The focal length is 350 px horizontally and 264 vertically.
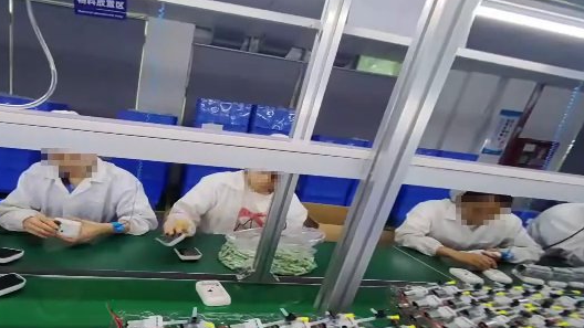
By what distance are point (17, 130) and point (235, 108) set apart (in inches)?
123.45

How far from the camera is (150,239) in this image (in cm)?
108.6

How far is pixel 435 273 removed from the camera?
135.2 cm

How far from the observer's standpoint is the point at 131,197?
1126 millimetres

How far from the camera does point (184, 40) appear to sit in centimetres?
450.7

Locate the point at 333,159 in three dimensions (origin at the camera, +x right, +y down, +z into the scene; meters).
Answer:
(0.057, -0.007, 0.541)

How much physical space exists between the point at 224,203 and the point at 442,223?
1.08 m

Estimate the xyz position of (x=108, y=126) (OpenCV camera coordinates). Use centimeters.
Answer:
(-21.9, -6.1, 39.4)

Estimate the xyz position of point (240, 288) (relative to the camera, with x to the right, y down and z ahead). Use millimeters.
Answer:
(-134, 444, 878)

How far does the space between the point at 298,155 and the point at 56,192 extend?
0.98 m

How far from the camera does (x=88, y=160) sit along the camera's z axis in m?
0.93

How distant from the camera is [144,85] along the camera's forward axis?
4431mm

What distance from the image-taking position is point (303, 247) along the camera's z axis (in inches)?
41.76

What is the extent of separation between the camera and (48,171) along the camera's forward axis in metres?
1.06

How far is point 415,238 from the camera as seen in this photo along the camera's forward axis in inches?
61.14
